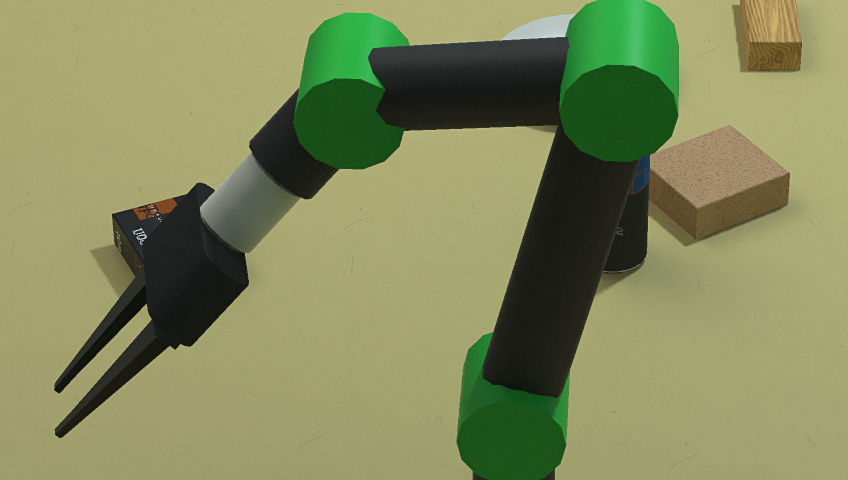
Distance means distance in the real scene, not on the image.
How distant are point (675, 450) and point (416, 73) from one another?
1.421 feet

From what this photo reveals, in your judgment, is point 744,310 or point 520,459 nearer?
point 520,459

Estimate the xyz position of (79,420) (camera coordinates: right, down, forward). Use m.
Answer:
(-0.218, 0.114, 2.047)

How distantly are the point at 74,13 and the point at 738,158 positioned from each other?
23.75 inches

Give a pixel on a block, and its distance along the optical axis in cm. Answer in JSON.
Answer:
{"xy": [771, 34], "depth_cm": 264.2}

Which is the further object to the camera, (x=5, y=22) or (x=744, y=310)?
(x=5, y=22)

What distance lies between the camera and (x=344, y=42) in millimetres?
2000

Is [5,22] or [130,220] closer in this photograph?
[130,220]

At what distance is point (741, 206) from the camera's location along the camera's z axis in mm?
2471

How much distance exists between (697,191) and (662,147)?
10.9cm

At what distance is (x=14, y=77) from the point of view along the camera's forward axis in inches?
104.62

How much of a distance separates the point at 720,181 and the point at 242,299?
1.240 feet

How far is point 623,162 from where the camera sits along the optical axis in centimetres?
191.4

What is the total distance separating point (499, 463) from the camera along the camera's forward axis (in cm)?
204.0

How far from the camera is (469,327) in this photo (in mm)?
2380

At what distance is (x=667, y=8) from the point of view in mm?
2728

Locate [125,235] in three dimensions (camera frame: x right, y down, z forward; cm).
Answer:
(-22.5, -0.3, 243.0)

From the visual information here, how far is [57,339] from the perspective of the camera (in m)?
2.376
